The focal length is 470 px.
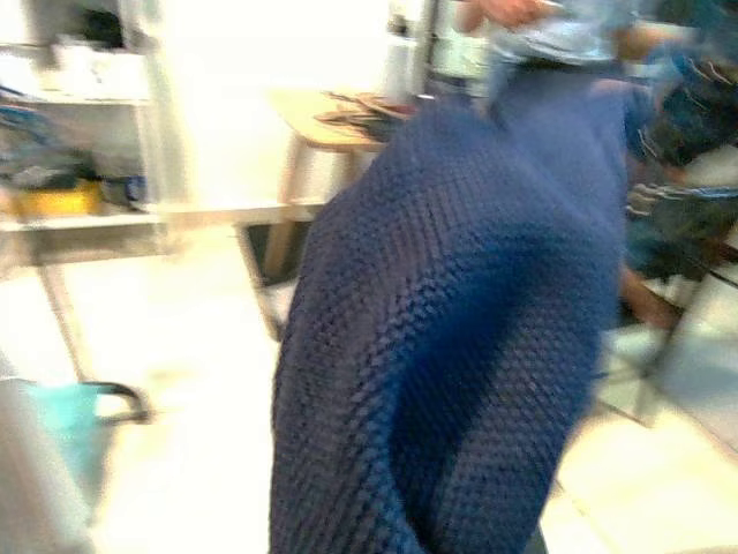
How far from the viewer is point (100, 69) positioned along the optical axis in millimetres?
1484

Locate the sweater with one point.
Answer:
(461, 323)

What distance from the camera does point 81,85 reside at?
1.521m

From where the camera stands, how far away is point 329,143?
1058mm
